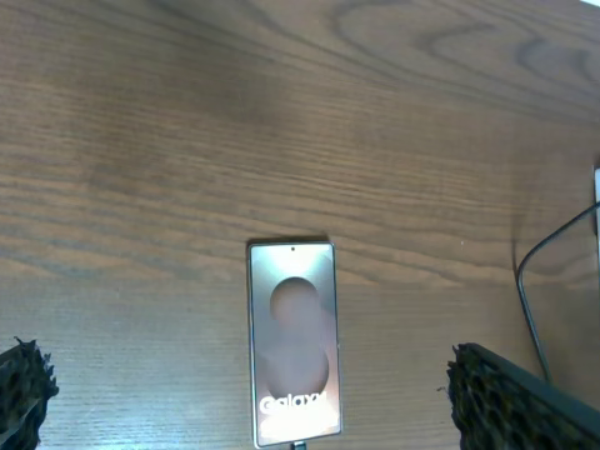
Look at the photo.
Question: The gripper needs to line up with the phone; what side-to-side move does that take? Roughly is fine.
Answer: 4 centimetres right

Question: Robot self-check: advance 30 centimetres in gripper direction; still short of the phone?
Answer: no

